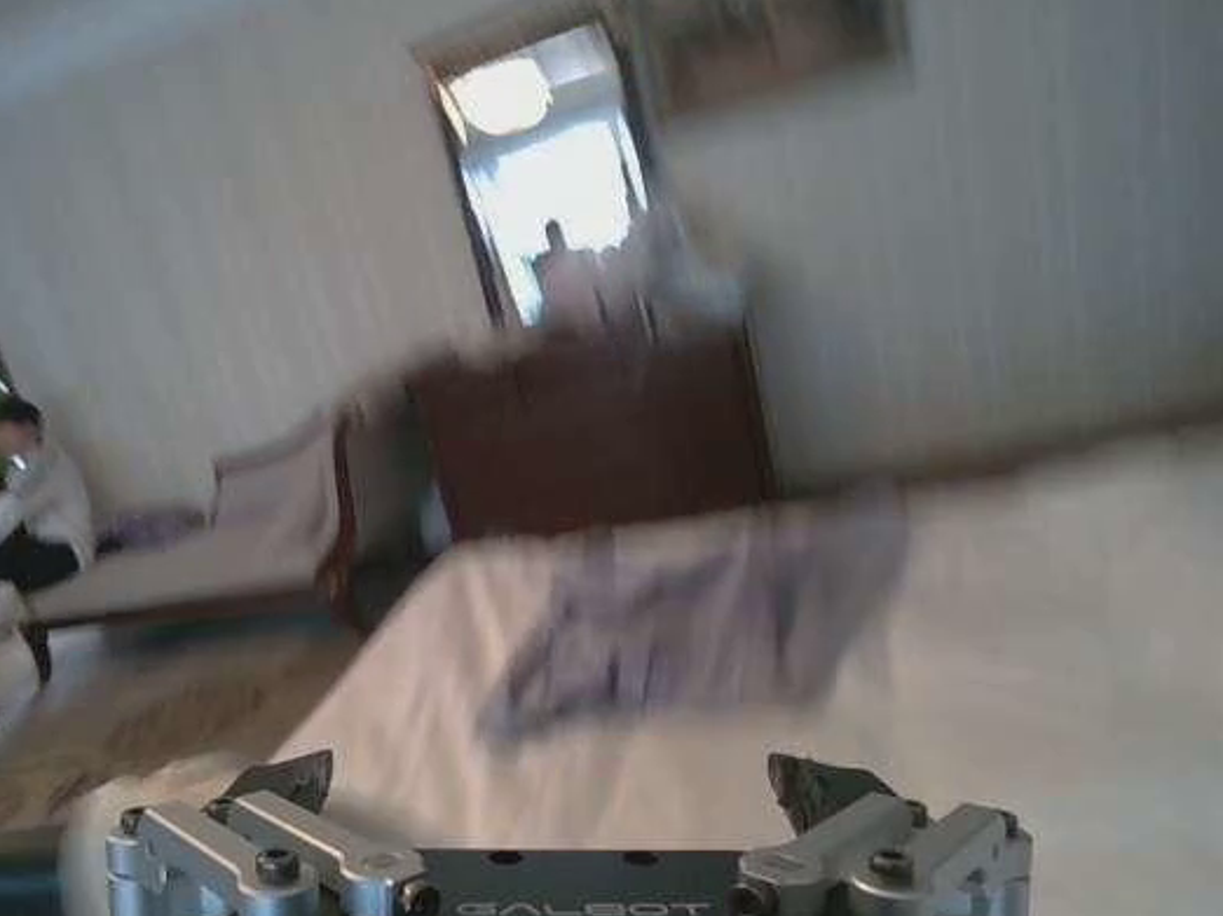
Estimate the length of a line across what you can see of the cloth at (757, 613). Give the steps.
True size ≈ 48.6 cm
Endpoints: (521, 649), (887, 594)
Size in pixels = √((887 - 521)² + (649 - 594)²) = 370 px
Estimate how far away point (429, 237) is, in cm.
347.6
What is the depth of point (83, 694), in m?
3.561
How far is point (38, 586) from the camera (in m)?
3.791
